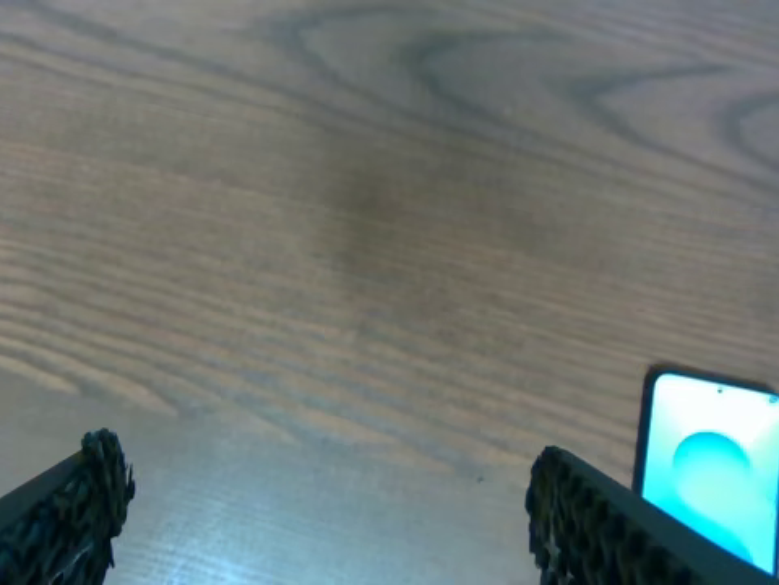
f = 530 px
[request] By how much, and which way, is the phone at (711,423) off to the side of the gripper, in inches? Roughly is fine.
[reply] right: 8 inches
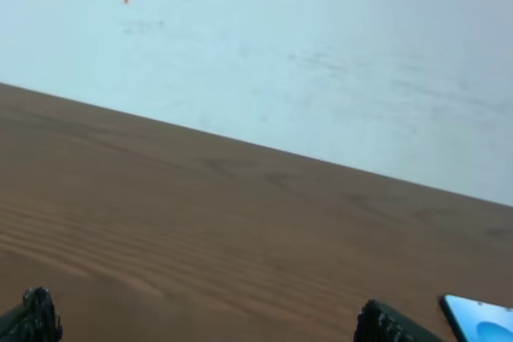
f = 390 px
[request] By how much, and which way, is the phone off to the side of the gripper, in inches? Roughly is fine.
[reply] right: 10 inches
